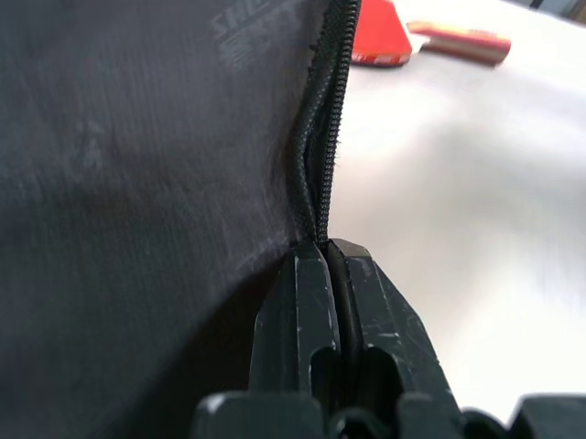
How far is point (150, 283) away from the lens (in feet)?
0.303

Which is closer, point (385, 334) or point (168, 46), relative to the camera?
point (385, 334)

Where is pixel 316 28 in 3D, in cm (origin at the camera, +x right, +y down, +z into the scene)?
(0.6, -5.2, 9.6)

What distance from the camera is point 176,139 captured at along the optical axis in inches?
4.03

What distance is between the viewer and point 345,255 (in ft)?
0.262

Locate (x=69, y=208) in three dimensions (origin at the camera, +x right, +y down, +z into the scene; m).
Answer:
(-0.060, -0.004, 0.095)

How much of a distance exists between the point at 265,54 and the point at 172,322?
3.07 inches

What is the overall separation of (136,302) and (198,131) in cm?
5.0

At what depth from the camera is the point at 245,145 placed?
10.3cm

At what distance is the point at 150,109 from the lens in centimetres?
10.3

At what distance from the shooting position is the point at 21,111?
0.102m

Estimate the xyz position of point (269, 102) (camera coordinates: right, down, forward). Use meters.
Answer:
(-0.007, -0.034, 0.103)

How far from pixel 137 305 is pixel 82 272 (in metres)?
0.017

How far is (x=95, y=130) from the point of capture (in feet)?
0.334

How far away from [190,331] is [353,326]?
0.048 meters

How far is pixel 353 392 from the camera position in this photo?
6.3 centimetres

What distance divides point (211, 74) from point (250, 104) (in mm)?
15

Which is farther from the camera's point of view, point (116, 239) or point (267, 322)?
point (116, 239)

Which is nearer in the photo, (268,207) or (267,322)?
(267,322)

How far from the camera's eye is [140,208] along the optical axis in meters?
0.097

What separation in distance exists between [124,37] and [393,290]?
4.00 inches
